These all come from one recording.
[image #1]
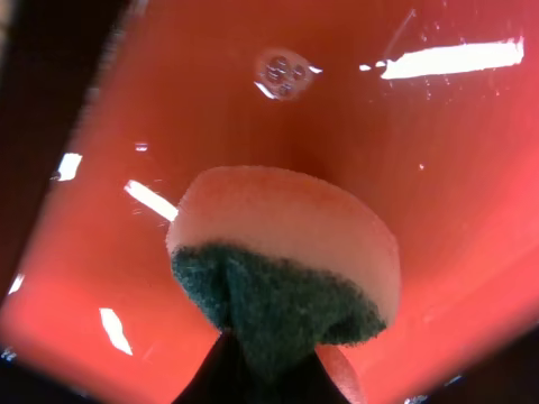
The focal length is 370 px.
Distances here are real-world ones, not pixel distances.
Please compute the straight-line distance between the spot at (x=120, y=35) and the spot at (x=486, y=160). About 11.3 centimeters
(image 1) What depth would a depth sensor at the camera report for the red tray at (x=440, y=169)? About 11.3 centimeters
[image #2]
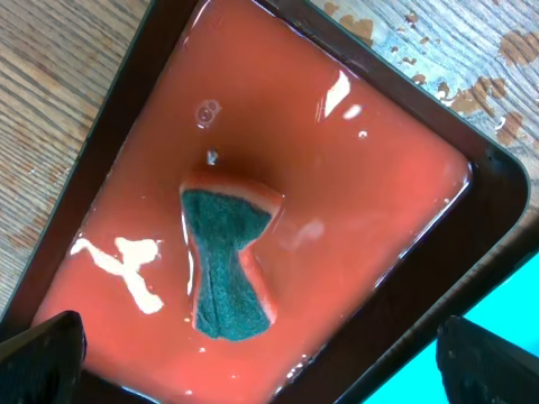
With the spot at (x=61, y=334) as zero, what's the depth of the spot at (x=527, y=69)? About 10.3 centimeters
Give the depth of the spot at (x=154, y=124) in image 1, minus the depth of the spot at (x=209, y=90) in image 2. -7.1 centimeters
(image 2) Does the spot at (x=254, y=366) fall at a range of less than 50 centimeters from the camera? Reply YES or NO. YES
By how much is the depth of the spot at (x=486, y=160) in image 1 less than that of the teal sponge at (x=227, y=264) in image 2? 8.7 centimeters
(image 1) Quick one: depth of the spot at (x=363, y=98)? About 10.5 centimeters
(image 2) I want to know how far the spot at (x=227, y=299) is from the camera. About 20.5 centimeters
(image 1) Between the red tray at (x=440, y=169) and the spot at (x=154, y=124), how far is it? About 9.0 centimeters
